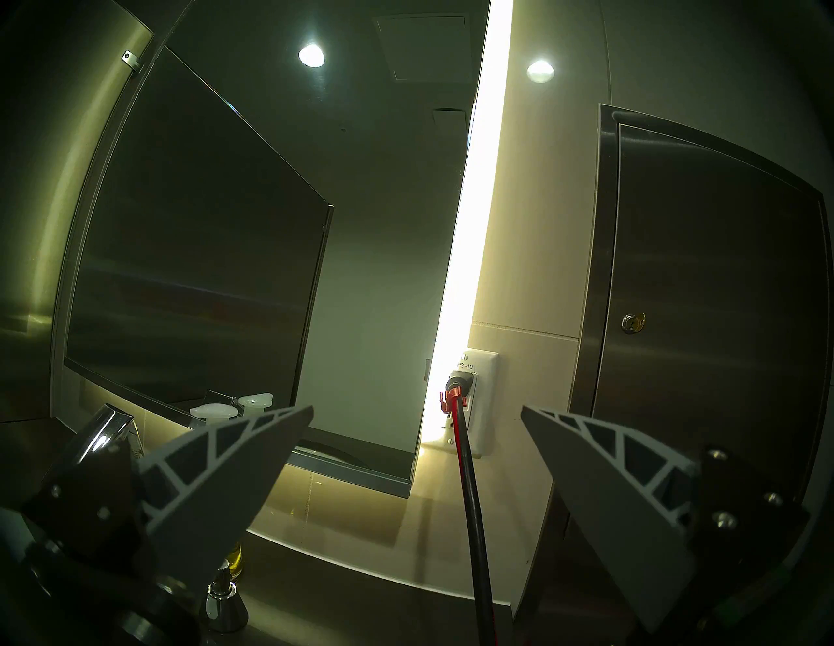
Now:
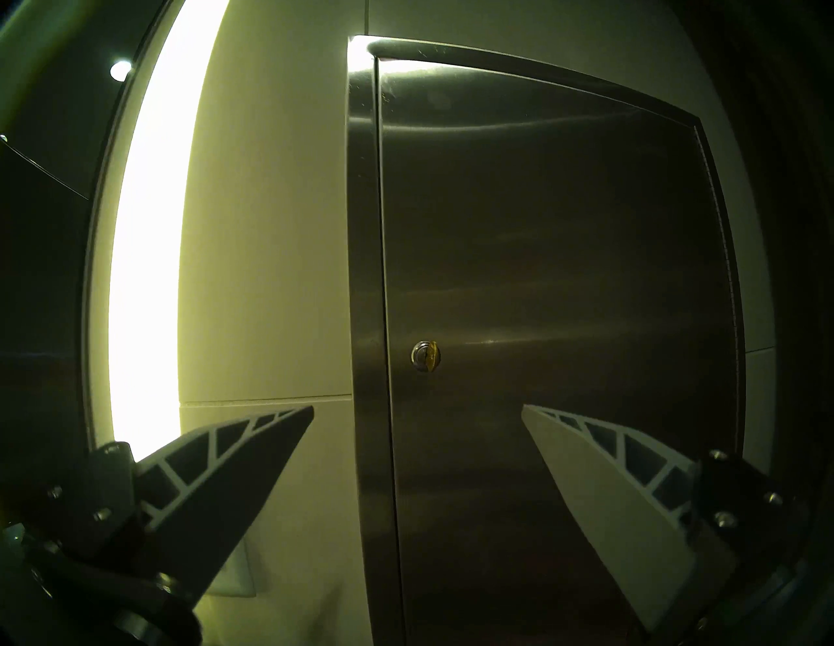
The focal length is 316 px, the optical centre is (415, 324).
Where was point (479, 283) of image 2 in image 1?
[671, 285]
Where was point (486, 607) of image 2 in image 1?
hidden
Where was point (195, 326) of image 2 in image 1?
[489, 278]
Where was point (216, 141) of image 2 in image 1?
[512, 165]
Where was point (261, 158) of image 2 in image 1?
[542, 181]
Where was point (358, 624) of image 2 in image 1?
[540, 498]
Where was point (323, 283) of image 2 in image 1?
[572, 266]
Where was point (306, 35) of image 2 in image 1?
[569, 97]
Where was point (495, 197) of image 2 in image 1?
[687, 230]
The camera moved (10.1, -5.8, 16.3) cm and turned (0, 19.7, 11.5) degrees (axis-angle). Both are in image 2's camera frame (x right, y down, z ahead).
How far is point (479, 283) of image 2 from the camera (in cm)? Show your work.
Match in image 1: (671, 285)
Lens distortion: too large to triangulate
Estimated depth ≈ 24.0 cm
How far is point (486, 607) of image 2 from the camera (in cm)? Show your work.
Match in image 1: hidden, so can't triangulate
Estimated depth ≈ 22.3 cm
